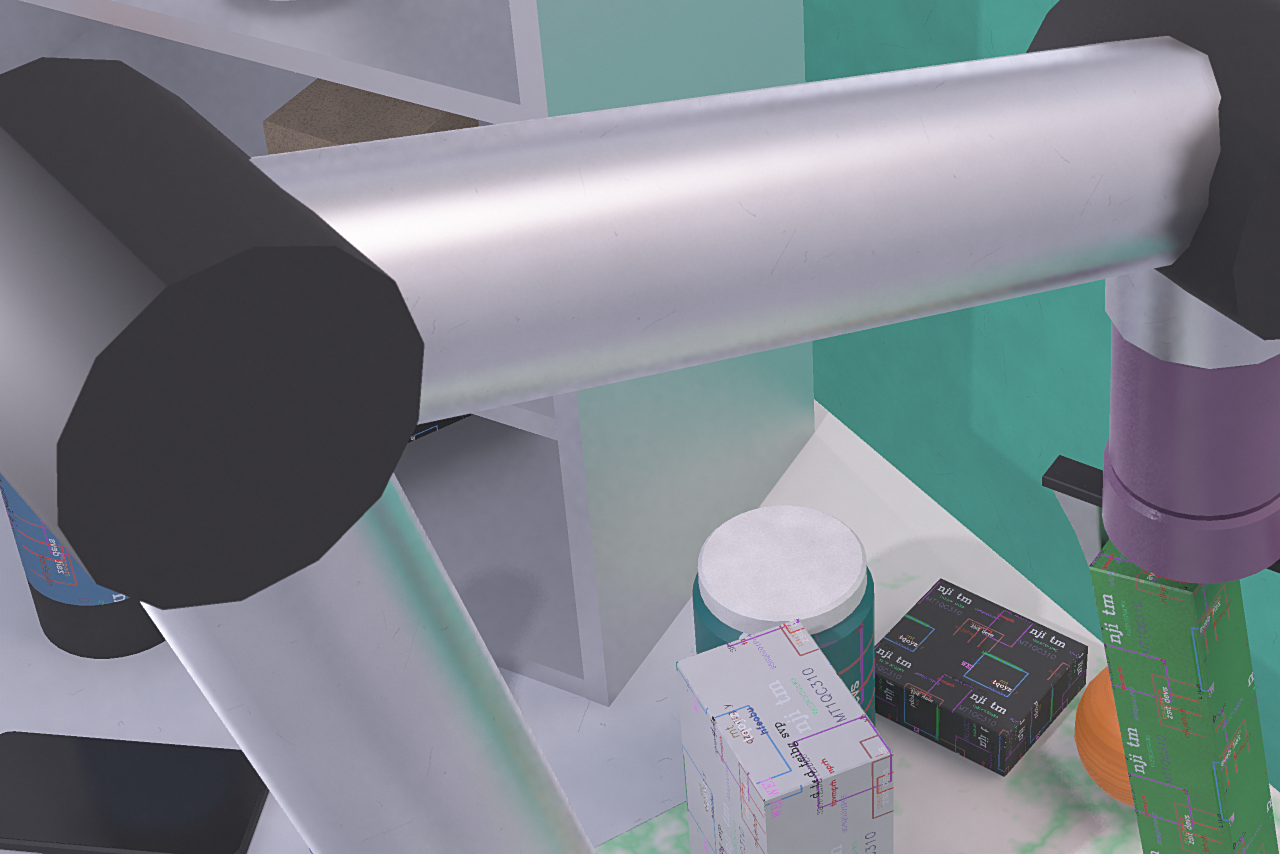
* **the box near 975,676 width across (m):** 0.09
